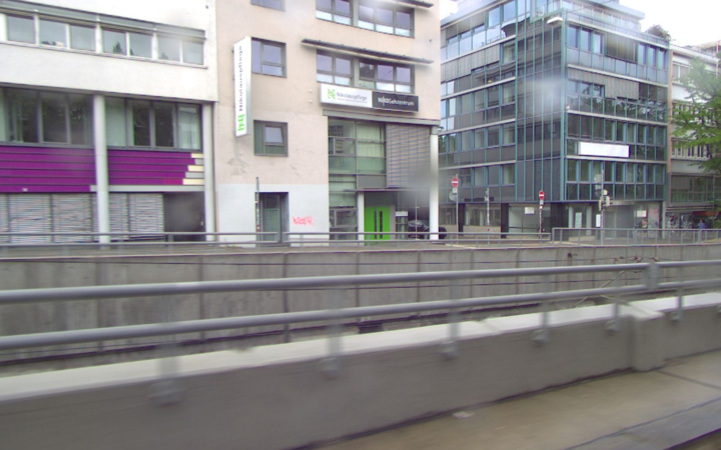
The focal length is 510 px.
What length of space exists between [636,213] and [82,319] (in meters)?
46.0

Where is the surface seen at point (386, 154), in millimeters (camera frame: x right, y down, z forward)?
(1415, -3792, 28687)

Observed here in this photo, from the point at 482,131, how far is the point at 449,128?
3.99 meters

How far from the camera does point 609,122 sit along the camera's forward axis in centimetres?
4100

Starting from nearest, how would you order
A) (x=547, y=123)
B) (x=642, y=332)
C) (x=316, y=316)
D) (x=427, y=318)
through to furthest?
1. (x=642, y=332)
2. (x=316, y=316)
3. (x=427, y=318)
4. (x=547, y=123)

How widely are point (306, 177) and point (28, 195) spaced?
471 inches

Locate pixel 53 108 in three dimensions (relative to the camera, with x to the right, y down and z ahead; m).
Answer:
(-14.60, -5.32, 23.40)

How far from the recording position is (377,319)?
13.6m

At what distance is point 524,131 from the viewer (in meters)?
39.5

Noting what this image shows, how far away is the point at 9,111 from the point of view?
1892 centimetres

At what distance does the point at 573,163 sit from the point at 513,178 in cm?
431

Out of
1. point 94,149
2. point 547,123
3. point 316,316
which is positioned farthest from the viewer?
point 547,123

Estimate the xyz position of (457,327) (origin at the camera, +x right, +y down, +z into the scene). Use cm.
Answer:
(279, 288, 1502)

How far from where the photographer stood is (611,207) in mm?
41926

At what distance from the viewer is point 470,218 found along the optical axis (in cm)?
5009

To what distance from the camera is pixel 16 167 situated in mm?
18661

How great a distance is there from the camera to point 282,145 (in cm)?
2465

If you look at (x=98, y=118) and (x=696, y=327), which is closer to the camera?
(x=696, y=327)

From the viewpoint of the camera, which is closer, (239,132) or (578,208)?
(239,132)

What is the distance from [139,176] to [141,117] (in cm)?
630

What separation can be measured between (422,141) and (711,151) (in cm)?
2647

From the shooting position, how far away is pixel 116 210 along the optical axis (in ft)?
68.3

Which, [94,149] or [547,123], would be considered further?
[547,123]
